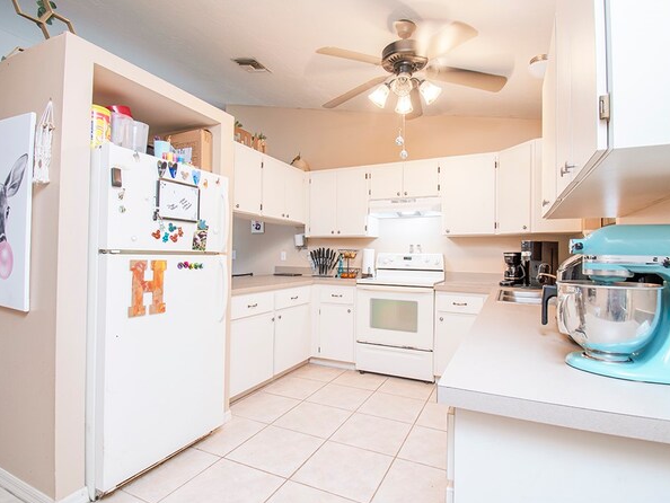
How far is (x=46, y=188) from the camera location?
1.55 m

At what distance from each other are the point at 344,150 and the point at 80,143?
9.26 feet

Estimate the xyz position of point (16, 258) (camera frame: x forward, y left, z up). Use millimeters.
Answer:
(1605, 1440, -33)

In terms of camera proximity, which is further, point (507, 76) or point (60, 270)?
point (507, 76)

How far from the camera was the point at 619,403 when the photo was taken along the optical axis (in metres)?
0.66

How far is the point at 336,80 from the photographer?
10.2ft

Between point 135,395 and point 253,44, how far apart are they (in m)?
2.57

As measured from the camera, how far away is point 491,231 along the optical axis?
313cm

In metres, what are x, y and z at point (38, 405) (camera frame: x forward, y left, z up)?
(1.54, 1.28, -0.67)

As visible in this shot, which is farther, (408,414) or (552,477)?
(408,414)

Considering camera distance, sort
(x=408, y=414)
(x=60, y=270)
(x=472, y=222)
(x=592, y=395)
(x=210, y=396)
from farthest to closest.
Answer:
(x=472, y=222), (x=408, y=414), (x=210, y=396), (x=60, y=270), (x=592, y=395)

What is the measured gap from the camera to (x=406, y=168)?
344 cm

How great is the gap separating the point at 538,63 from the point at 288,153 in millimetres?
2929

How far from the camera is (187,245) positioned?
1921 mm

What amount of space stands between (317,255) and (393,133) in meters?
1.57

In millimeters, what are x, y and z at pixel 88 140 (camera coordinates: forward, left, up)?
(1583, 1100, 496)

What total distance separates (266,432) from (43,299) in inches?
55.9

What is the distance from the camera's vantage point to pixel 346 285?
3416 mm

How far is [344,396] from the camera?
2.77 m

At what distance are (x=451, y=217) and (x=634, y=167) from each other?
2478 mm

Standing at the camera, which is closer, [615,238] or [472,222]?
[615,238]

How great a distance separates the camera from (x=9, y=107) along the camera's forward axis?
171 centimetres

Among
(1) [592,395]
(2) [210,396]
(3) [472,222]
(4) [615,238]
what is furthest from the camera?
(3) [472,222]
